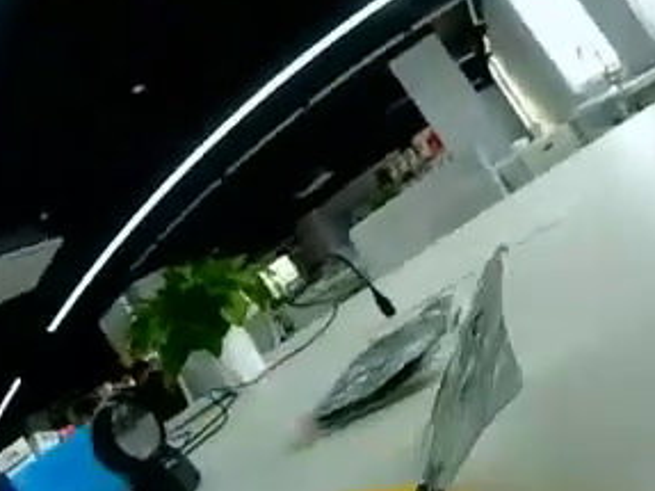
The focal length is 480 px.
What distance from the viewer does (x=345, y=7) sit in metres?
3.802

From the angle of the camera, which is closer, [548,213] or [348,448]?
[348,448]

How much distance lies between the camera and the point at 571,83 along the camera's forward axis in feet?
11.361

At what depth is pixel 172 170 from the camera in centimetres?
434.9

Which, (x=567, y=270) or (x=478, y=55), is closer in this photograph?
(x=567, y=270)

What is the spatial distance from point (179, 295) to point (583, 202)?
31.99 inches

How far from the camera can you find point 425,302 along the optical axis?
0.585m

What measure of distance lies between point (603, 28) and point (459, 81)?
3102 millimetres

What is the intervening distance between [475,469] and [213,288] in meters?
0.890

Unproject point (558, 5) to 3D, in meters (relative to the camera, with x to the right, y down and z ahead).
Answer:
(1.434, -1.629, 2.665)

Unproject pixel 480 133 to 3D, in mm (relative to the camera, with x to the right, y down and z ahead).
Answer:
(1654, -1255, 5068)

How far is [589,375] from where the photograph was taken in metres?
0.183

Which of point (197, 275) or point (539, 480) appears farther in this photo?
point (197, 275)

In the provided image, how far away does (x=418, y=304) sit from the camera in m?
0.606

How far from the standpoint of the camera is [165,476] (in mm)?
469

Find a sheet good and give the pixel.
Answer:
(473, 361)

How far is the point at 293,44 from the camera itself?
3923 mm

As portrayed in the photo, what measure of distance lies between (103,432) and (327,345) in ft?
1.328
